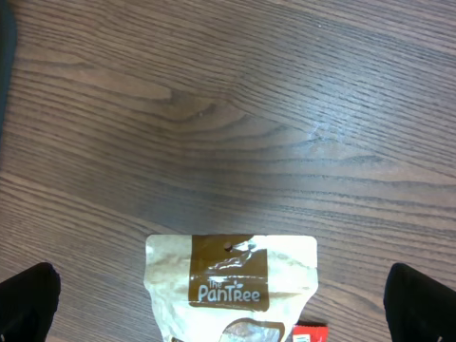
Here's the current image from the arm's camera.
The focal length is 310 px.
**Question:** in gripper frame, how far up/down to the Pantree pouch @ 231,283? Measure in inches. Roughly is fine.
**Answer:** Down by 5 inches.

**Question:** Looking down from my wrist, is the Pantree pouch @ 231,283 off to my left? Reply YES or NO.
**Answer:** NO.

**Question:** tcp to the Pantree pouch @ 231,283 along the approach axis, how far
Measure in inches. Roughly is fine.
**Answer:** 5 inches.

